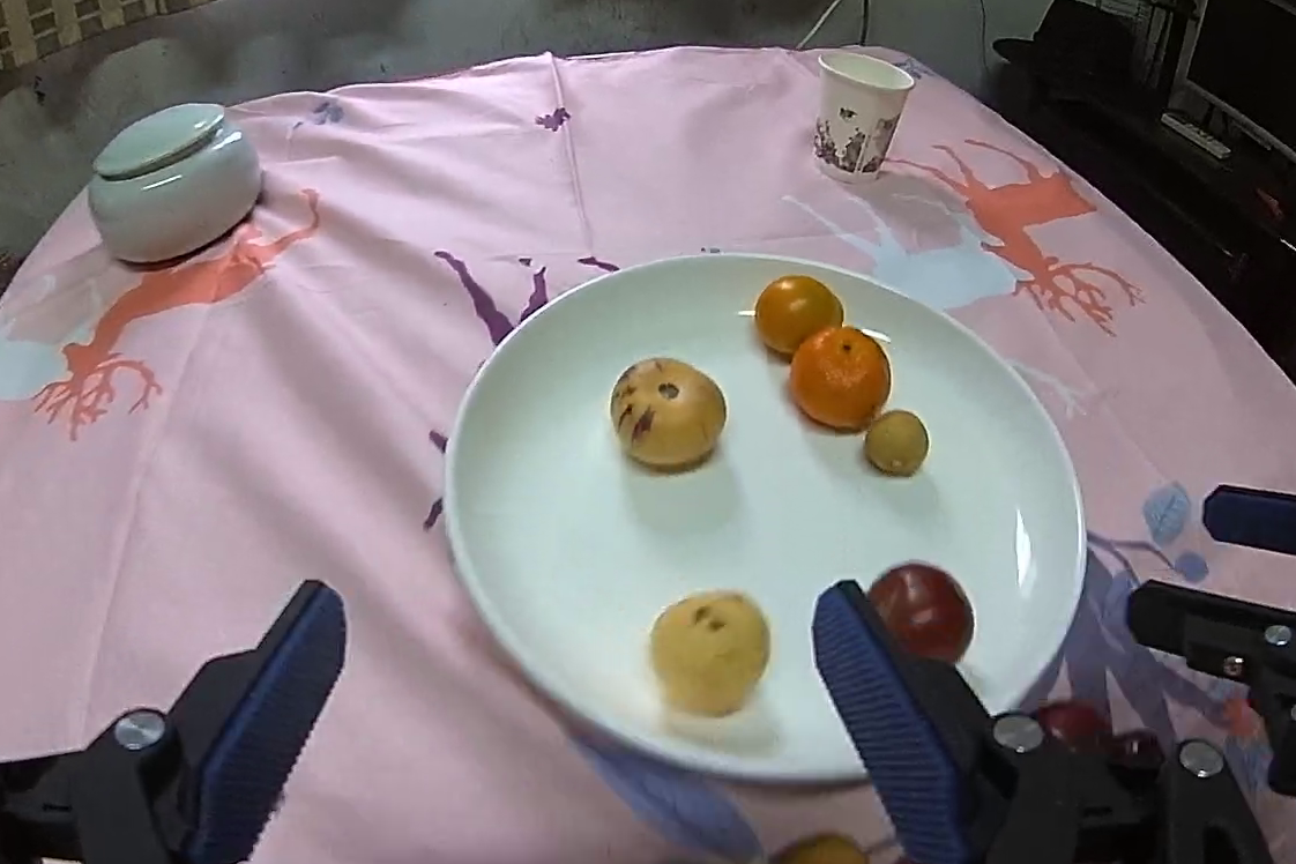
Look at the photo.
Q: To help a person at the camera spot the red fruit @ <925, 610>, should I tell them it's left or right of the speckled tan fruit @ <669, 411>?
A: Right
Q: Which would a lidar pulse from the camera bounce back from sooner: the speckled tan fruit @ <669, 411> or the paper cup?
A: The speckled tan fruit
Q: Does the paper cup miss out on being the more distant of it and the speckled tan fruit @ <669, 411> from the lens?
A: No
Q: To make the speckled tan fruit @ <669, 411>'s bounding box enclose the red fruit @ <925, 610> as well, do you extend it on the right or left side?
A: Right
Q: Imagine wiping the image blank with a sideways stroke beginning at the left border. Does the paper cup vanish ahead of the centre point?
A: No
